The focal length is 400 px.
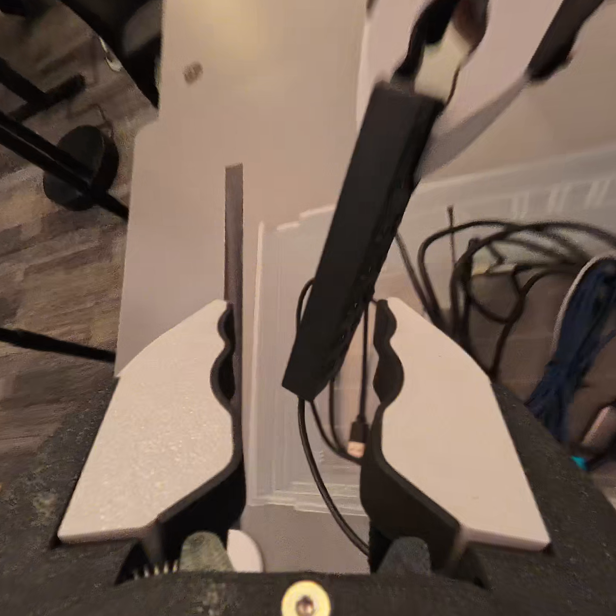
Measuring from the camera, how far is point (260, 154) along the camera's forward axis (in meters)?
0.485

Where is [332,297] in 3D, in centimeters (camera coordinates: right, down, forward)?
(1.2, -0.5, 19.0)

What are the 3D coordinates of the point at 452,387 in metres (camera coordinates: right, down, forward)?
(0.033, 0.018, 0.089)

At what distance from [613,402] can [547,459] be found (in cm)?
26.4

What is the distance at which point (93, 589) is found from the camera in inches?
2.06

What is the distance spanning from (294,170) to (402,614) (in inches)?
17.89

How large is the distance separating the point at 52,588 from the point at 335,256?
0.152 m

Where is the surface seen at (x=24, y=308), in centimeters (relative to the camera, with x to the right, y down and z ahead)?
(-123.9, 0.3, 175.4)

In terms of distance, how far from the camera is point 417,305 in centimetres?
35.7

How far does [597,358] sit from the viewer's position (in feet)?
0.953

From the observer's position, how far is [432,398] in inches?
3.39

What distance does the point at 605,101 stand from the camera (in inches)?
13.58

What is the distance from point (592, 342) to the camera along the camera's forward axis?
0.903 feet

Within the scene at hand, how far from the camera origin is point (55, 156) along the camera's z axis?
170.6 centimetres

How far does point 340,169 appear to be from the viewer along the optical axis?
433 mm
